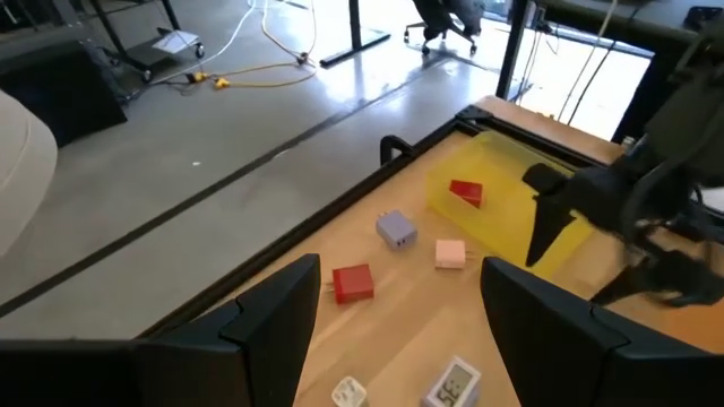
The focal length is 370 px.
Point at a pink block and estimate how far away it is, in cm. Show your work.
Location: (450, 253)
Opposite edges: (434, 254), (465, 254)
Size in the image = 465 - 434 = 31 px
Real size ≈ 4.6 cm
Distance from the camera = focal length * real size / size in the image = 370 * 4.6 / 31 = 54.9 cm
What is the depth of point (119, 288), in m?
1.554
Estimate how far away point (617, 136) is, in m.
1.001
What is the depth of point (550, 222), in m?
0.376
